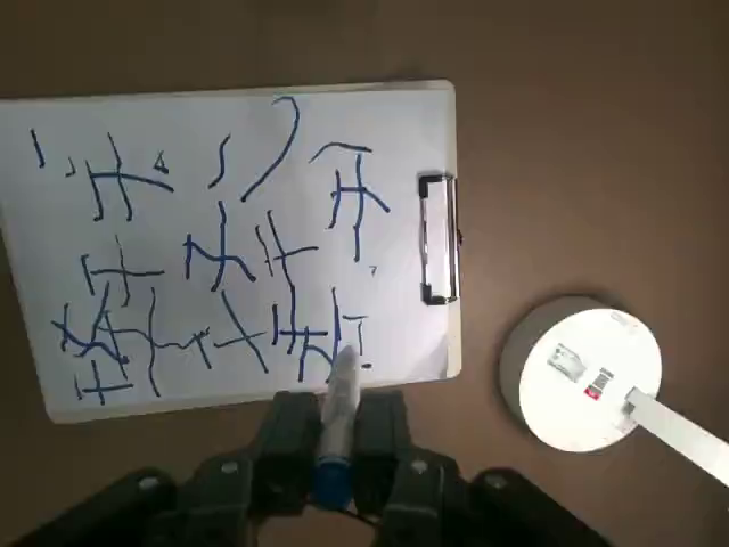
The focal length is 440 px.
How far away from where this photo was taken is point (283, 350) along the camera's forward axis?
328 mm

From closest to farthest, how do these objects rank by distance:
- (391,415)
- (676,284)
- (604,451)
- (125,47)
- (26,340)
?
(391,415) → (125,47) → (26,340) → (676,284) → (604,451)

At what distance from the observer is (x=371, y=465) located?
0.112 metres

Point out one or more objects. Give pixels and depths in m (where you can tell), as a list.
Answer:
- blue pen [337,400]
- clip [436,241]: 0.322 m

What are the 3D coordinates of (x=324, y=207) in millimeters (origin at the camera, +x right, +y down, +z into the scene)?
(-31, -49, 310)

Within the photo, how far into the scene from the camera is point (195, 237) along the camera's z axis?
303 millimetres

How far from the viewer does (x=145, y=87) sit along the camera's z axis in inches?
11.15

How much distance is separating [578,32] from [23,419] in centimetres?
48.6

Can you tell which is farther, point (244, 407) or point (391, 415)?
point (244, 407)

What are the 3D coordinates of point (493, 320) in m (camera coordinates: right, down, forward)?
(0.099, 0.034, 0.347)

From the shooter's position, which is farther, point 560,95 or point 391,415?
point 560,95

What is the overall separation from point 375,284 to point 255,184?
0.110 metres

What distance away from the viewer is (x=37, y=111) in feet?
0.907

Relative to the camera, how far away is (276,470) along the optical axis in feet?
0.356

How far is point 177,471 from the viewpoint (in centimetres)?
33.8

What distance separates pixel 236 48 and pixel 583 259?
0.972ft

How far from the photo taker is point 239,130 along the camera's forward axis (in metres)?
0.293

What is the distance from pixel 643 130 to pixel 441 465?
13.23 inches
